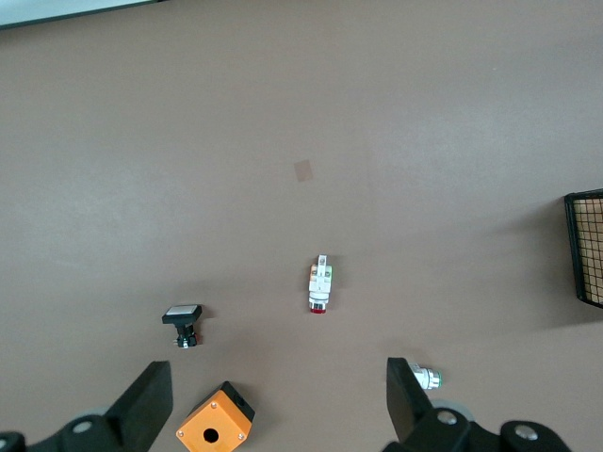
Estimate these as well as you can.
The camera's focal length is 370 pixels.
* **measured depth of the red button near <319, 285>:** 51 centimeters
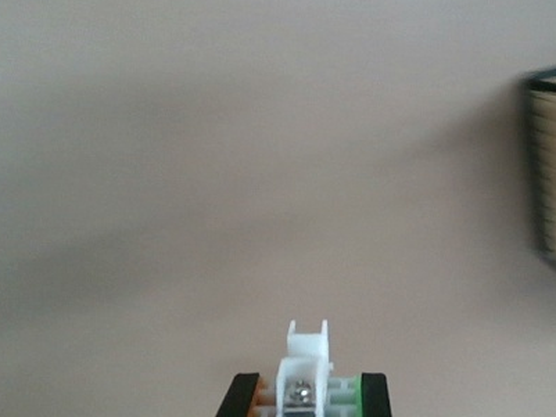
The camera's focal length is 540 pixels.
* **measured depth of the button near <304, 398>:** 13 centimeters
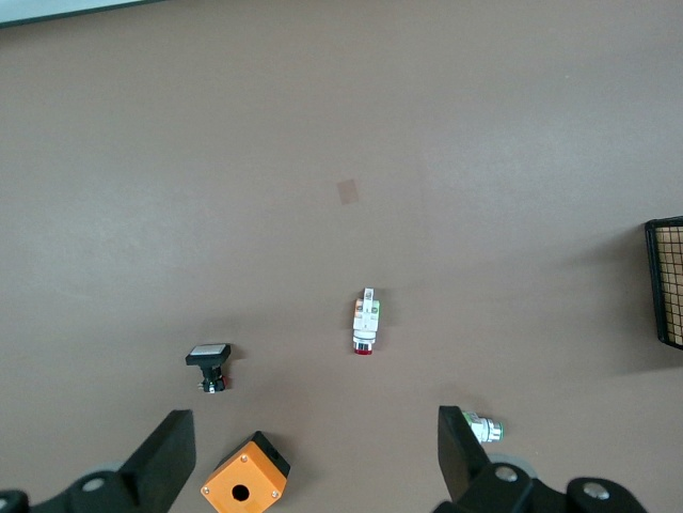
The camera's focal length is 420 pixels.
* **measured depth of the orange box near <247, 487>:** 50 centimeters
